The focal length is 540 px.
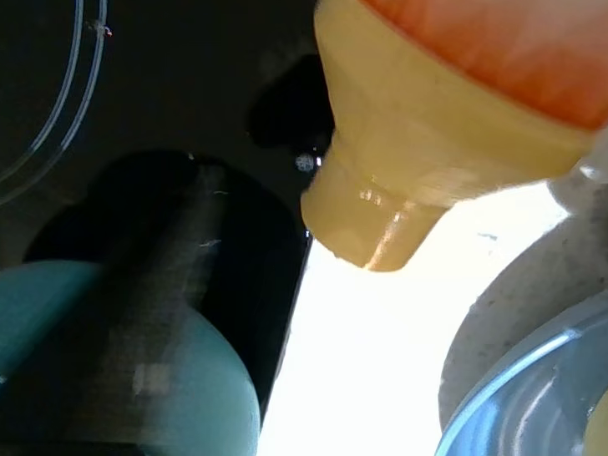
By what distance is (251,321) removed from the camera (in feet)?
0.58

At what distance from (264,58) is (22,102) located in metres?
0.07

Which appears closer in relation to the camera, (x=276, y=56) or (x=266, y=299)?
(x=276, y=56)

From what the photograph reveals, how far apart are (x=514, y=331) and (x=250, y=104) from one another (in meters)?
0.10

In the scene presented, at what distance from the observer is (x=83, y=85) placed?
5.59 inches

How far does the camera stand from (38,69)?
0.467 ft

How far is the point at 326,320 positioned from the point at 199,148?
6.4 centimetres

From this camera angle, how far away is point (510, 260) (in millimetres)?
138

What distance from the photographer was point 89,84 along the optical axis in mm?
141

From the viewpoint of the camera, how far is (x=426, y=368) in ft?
0.55

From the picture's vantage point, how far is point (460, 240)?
140 millimetres

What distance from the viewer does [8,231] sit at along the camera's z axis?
0.588ft

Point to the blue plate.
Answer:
[514,418]

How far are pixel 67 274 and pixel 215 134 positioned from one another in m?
0.06

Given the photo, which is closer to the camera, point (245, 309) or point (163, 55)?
point (163, 55)

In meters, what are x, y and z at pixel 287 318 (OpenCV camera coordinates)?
(-0.005, 0.028, 0.173)

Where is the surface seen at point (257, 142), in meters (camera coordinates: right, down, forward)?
(-0.011, -0.022, 0.140)

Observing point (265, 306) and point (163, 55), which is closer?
point (163, 55)
